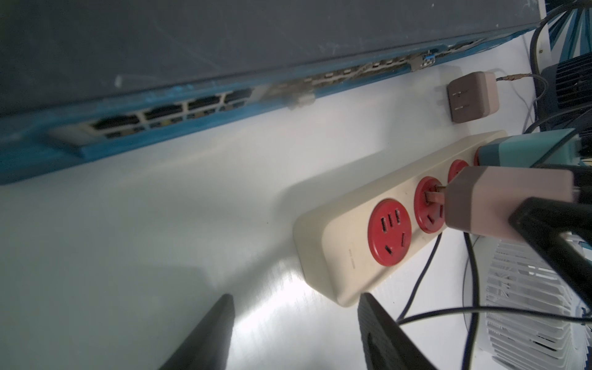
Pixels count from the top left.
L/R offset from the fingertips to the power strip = Right: 33mm.
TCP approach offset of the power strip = 25mm.
